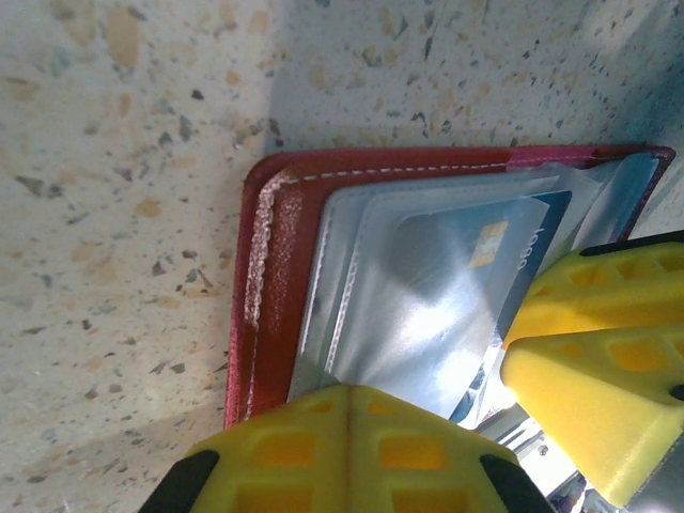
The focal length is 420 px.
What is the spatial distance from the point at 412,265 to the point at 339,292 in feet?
0.054

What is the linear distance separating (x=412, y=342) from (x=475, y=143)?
0.149ft

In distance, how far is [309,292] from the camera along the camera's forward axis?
7.0 cm

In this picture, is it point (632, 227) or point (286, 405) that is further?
point (632, 227)

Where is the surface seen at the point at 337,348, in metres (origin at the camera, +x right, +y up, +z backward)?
(-0.001, -0.018, -0.080)

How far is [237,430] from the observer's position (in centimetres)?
7.0

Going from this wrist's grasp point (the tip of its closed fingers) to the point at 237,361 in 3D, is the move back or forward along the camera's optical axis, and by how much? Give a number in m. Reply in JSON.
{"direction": "back", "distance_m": 0.020}

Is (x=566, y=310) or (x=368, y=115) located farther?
(x=566, y=310)

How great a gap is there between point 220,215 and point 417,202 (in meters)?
0.033

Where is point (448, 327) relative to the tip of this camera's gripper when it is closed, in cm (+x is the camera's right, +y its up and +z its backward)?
(2.5, 1.7, -0.8)

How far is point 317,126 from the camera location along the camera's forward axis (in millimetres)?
62

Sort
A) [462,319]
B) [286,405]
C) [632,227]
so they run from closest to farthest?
[286,405] → [462,319] → [632,227]

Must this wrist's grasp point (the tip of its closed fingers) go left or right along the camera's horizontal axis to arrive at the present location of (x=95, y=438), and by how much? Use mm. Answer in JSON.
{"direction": "left", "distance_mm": 43}

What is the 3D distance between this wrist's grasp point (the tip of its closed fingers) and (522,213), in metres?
0.059

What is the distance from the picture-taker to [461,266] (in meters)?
0.090

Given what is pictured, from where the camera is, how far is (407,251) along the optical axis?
0.255 ft

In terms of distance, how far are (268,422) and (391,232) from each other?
4.0cm

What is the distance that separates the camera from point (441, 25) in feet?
0.212

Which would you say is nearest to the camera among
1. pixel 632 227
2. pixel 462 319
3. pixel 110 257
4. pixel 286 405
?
pixel 110 257

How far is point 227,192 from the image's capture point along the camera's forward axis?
5.9 cm

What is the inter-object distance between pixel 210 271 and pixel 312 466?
33mm

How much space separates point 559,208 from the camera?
0.351ft

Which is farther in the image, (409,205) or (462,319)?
(462,319)

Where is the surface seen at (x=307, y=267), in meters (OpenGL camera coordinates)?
(-0.006, -0.002, -0.067)

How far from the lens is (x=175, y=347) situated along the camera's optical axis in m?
0.069

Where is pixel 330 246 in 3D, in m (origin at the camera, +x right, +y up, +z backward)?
(-0.002, 0.002, -0.067)
